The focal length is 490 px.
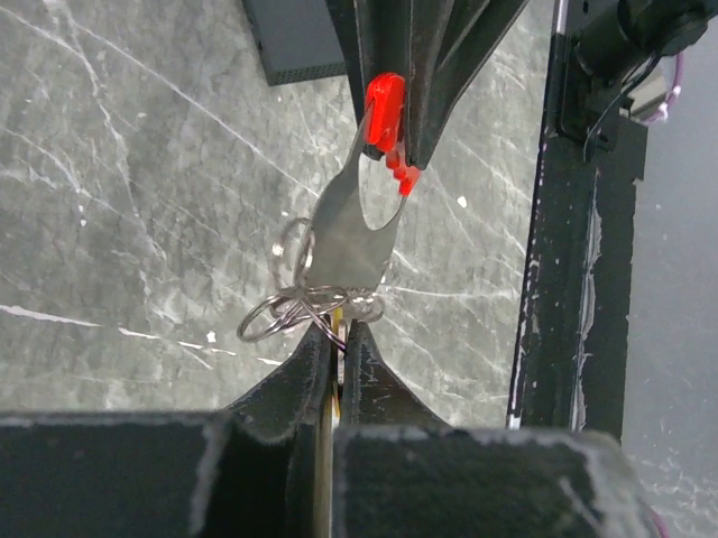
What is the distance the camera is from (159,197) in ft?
1.199

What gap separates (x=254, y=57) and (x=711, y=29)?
0.559 metres

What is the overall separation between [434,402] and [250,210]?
0.216 m

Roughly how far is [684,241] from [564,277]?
0.164 m

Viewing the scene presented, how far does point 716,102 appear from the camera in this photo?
56.0 centimetres

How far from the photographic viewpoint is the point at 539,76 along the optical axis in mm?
491

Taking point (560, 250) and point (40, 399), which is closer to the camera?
point (40, 399)

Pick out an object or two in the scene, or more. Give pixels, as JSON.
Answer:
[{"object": "thin metal rings", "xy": [283, 311]}]

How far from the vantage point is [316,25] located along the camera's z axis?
401 millimetres

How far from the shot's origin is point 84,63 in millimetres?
367

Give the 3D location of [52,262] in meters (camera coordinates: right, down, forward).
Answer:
(-0.213, -0.004, 0.337)

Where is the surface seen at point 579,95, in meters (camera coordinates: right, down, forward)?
(0.225, -0.177, 0.489)

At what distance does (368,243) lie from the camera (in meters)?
0.167

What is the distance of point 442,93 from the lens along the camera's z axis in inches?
6.88

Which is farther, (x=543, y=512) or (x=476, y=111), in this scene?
(x=476, y=111)

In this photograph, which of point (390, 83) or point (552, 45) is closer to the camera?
point (390, 83)

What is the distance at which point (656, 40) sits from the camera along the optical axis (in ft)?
1.374

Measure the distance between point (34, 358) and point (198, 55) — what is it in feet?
0.846
